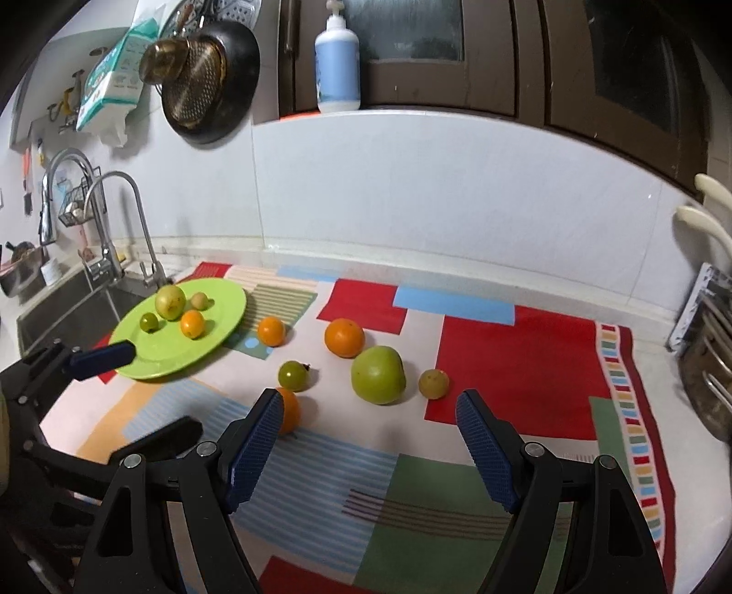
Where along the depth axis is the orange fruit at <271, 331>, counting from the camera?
It's about 291 mm away.
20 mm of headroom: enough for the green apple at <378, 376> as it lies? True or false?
False
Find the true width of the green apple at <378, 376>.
Probably around 44 mm.
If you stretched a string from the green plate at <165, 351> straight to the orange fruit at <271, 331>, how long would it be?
Around 151 mm.
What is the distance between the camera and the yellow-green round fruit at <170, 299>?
Close to 314 mm.
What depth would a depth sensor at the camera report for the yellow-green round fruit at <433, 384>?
About 234 mm.
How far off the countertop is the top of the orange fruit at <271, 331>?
It reaches 25 mm.
